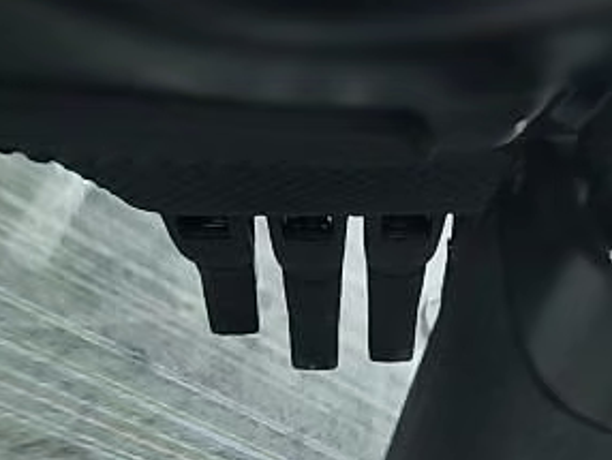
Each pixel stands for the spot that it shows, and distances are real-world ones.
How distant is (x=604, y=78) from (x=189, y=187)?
55 millimetres

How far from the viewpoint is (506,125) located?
2.66 inches

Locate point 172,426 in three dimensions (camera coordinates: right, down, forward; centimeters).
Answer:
(-13.0, 19.1, 62.2)

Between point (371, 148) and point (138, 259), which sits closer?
point (371, 148)

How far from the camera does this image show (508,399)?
0.220 feet

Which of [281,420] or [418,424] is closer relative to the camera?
[418,424]

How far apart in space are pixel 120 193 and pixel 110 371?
55.8cm

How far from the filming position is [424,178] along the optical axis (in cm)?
8.0

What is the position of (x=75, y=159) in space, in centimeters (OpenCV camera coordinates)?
(-2.7, -0.8, 8.3)

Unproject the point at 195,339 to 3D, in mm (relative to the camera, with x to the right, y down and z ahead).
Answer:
(-110, 111, 657)

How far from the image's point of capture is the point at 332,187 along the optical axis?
9.1 centimetres

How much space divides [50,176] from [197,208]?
59.2cm

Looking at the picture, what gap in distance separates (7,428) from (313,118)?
23.23 inches

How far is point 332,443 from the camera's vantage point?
2.227 ft

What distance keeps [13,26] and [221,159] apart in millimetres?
23

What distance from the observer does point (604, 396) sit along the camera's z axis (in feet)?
0.21

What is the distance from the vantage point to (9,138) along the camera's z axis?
77mm

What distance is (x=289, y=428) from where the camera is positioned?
66.6 cm

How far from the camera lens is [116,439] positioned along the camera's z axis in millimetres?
599

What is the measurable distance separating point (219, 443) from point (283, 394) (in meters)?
0.08

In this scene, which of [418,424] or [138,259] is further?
[138,259]
